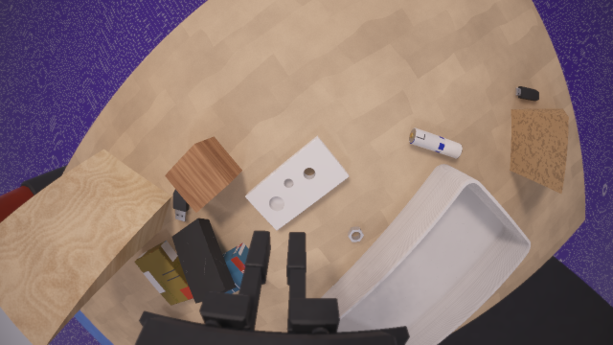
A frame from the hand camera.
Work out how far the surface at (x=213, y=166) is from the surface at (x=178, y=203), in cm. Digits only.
7.9
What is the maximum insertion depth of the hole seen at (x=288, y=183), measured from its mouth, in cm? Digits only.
0.7
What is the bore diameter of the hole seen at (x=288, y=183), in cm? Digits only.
0.8
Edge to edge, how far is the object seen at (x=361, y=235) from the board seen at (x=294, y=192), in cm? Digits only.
4.5
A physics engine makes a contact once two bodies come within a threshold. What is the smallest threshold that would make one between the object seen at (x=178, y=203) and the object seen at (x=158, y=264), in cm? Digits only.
3.7
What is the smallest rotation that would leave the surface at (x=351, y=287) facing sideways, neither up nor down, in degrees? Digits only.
0
